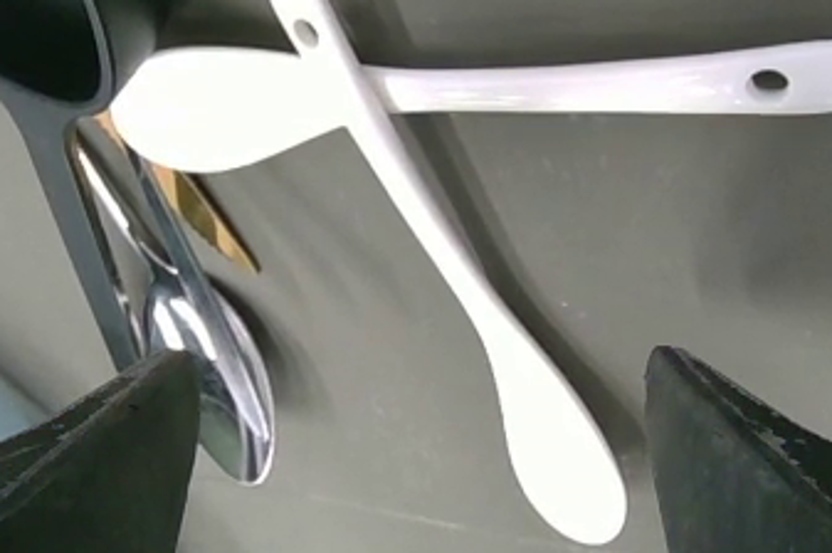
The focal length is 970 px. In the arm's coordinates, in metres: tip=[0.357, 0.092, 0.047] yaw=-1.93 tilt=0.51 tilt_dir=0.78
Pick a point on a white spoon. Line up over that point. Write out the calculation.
White spoon: pixel (569, 472)
Going straight down, the gripper lands at: (506, 245)
Offset right in the picture ≈ 0.019 m
Offset up in the picture ≈ -0.045 m
Picture right, in the arm's axes = (cos(yaw), sin(yaw)) = (cos(-1.93), sin(-1.93)) = (-0.352, -0.936)
Picture up, in the arm's axes = (-sin(yaw), cos(yaw)) = (0.936, -0.352)
Move = offset right * picture right + offset up * picture up = 0.019 * (-0.352, -0.936) + (-0.045) * (0.936, -0.352) = (-0.049, -0.002) m
New position = tip + move = (0.357, 0.092) + (-0.049, -0.002) = (0.308, 0.090) m
Length of the move = sqrt((-0.049)^2 + (-0.002)^2) = 0.049 m
Lined up before the move (within 0.02 m)? 0.049 >= 0.02, so no
